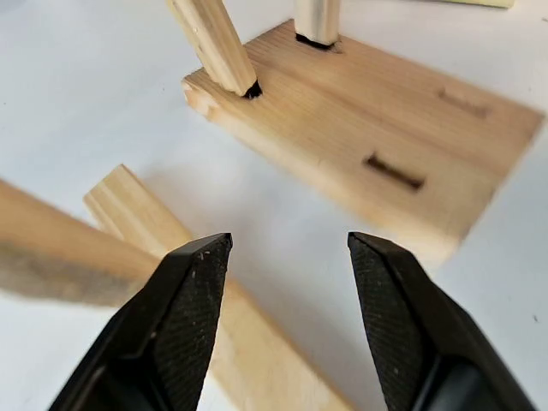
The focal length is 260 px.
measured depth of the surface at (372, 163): 156 mm
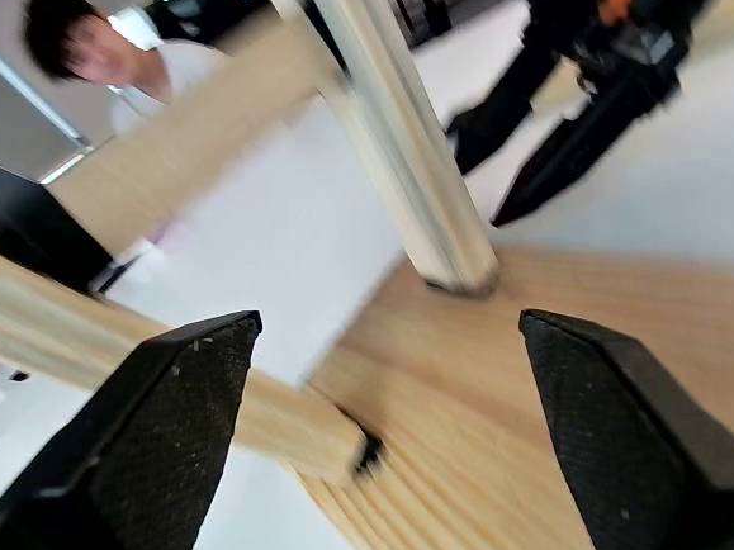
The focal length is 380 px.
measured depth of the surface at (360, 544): 125 mm
